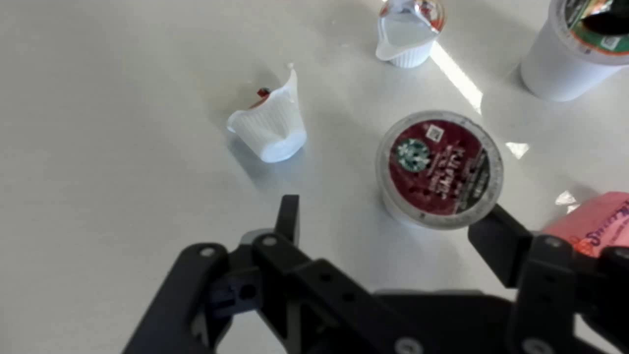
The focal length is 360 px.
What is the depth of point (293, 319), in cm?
9.8
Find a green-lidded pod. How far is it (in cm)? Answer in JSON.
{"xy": [573, 54], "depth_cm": 15.9}
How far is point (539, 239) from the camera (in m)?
0.123
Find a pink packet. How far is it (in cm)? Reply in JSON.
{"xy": [607, 221], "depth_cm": 16.8}
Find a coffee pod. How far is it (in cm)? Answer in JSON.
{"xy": [440, 169], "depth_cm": 14.8}
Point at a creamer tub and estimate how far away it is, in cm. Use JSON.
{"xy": [408, 37], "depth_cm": 18.1}
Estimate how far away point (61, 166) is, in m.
0.212
